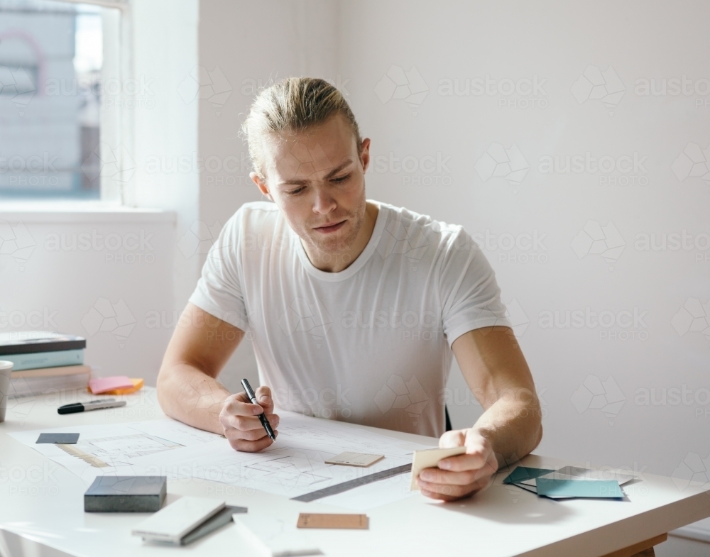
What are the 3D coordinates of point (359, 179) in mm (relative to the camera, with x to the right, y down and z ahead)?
(10, -208, 1615)

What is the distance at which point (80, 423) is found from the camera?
1.57 m

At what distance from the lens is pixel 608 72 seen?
217 cm

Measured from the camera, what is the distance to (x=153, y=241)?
99.7 inches

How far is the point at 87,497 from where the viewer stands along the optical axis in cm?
103

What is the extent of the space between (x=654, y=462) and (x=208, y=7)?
1.97m

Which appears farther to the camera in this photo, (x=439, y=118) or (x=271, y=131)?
(x=439, y=118)

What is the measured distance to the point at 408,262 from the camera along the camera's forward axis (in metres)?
1.70

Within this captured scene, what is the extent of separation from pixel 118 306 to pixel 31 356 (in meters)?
0.62

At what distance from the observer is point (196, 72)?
251 cm

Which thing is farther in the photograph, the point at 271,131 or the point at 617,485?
the point at 271,131

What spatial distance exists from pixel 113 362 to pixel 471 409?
3.95 feet

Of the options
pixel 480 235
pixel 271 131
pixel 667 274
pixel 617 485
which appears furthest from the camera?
pixel 480 235

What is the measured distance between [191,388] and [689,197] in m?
1.38

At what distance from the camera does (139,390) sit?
6.34 feet

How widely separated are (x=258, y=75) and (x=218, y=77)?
177mm

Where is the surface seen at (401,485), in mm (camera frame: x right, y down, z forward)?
(70, 311, 1147)

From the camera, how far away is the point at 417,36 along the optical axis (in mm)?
2680

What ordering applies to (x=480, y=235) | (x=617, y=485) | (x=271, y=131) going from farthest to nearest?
1. (x=480, y=235)
2. (x=271, y=131)
3. (x=617, y=485)

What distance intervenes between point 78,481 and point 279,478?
31cm

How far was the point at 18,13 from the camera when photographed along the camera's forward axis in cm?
246

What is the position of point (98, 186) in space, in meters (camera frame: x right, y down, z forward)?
(-0.88, -0.32, 2.64)

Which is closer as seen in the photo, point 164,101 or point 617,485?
point 617,485
